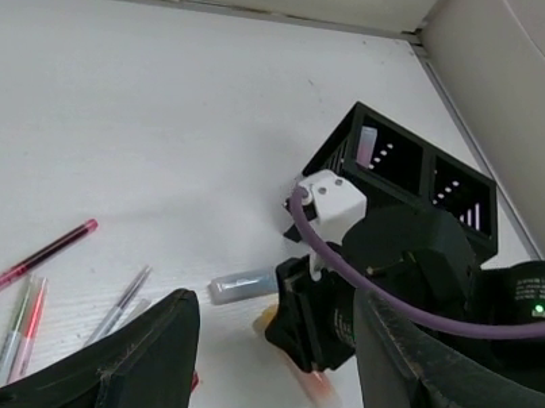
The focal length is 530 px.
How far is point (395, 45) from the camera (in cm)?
90.6
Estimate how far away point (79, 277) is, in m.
0.461
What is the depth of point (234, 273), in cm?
53.7
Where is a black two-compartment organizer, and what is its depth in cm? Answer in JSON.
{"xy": [398, 169], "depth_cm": 59.0}
